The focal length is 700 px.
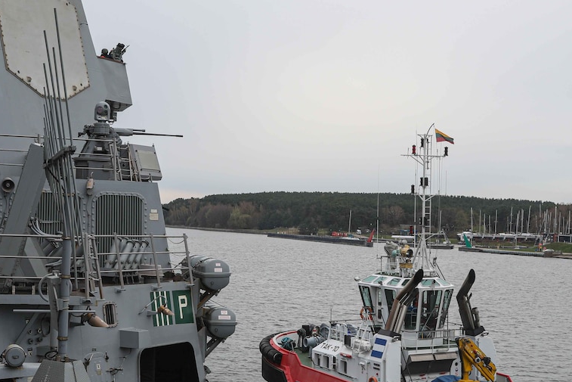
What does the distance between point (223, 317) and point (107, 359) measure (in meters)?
2.50

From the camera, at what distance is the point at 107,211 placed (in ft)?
41.4

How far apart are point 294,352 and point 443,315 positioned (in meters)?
4.56

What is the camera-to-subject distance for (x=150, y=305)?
422 inches

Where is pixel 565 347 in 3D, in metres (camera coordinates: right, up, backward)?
(11.63, -6.54, -29.47)

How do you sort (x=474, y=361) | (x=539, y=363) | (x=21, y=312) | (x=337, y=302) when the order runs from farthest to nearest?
(x=337, y=302) → (x=539, y=363) → (x=474, y=361) → (x=21, y=312)

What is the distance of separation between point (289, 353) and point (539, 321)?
20220mm

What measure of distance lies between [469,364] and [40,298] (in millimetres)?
10107

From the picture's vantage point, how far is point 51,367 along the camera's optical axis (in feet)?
20.5

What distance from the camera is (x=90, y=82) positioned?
621 inches

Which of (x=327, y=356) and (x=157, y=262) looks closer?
(x=157, y=262)

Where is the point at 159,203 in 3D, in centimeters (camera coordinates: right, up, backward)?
(-243, -24, -1337)

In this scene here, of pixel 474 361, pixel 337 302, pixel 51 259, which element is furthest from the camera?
pixel 337 302

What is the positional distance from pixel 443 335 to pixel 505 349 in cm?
1179

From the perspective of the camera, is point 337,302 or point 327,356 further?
point 337,302

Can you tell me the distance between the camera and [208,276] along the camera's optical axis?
37.6 ft

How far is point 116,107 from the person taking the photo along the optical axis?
55.0 ft

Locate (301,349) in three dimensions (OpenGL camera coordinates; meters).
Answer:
(0.46, -4.91, -21.68)

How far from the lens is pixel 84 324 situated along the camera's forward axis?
9486 millimetres

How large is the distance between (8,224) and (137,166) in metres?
3.49

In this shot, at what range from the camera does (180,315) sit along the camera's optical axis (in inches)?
439

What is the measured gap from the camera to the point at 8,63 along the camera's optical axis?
47.8 ft

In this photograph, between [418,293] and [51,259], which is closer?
[51,259]
